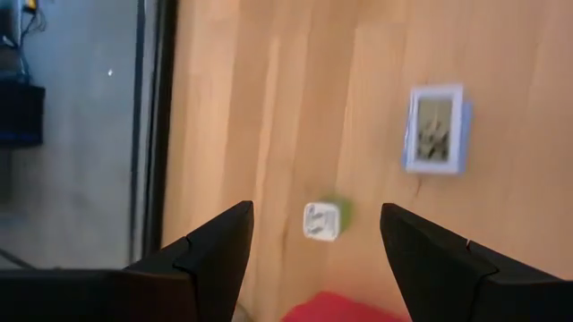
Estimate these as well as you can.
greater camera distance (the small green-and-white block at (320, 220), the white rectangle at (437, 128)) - the small green-and-white block
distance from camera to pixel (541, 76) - 21.1 cm
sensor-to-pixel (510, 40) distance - 21.9 cm
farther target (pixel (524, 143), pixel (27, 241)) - pixel (27, 241)
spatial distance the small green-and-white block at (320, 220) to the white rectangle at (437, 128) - 12.0 cm
